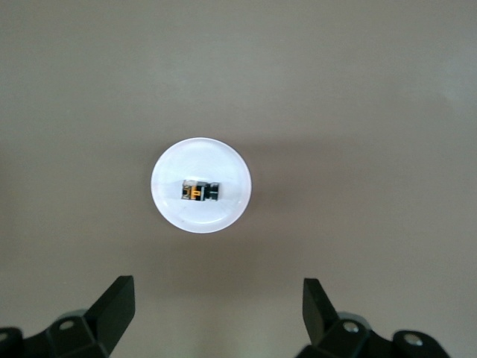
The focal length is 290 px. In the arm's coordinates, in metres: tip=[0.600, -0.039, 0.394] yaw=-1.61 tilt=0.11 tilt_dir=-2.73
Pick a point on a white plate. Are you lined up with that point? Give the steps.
White plate: at (204, 159)
Going straight down, the gripper lands at: (222, 167)
Error right in the picture ≈ -0.033 m
Error up in the picture ≈ 0.015 m
Picture right, in the arm's axes = (cos(yaw), sin(yaw)) = (cos(-1.61), sin(-1.61)) = (-0.039, -0.999)
Picture up, in the arm's axes = (-sin(yaw), cos(yaw)) = (0.999, -0.039)
Move = error right · picture right + error up · picture up = -0.033 · (-0.039, -0.999) + 0.015 · (0.999, -0.039) = (0.016, 0.032) m
Target = tip + move = (0.600, -0.039) + (0.016, 0.032) = (0.616, -0.007) m
Length of the move = √(0.016² + 0.032²) = 0.036 m
Lined up (within 0.02 m)? 0.036 ≥ 0.02, so no
